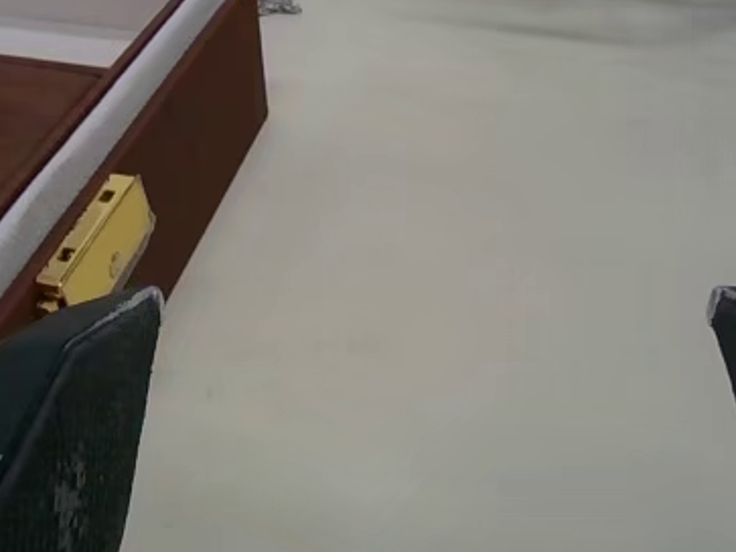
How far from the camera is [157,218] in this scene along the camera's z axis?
0.193 metres

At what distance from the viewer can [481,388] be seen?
189 mm

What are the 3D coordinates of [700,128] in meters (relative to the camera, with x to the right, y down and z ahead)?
(0.108, -0.048, 0.257)

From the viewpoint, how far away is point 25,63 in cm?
18.1

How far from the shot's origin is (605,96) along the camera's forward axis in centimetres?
27.1

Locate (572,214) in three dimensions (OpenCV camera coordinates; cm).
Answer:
(5.9, -1.8, 23.0)

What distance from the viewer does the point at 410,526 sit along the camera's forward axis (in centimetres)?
16.6

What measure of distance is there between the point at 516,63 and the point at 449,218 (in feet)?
0.284

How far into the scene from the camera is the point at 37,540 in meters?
0.065

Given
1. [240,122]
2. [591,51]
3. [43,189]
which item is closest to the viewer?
[43,189]

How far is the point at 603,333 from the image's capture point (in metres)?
0.199

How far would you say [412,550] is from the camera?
0.162m

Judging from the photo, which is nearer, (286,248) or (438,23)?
(286,248)

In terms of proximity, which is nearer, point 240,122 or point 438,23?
point 240,122

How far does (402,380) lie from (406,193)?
0.224 ft

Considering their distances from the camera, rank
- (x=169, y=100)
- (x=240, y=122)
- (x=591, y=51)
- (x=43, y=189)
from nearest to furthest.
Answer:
1. (x=43, y=189)
2. (x=169, y=100)
3. (x=240, y=122)
4. (x=591, y=51)

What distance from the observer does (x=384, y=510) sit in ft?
0.552

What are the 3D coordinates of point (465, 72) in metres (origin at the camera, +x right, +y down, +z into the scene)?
(0.035, -0.073, 0.282)

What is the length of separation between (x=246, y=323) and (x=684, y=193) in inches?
5.26

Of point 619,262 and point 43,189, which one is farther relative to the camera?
point 619,262

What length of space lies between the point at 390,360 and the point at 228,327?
0.139 ft

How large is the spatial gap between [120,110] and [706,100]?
195 mm

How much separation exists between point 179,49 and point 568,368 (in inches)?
4.87
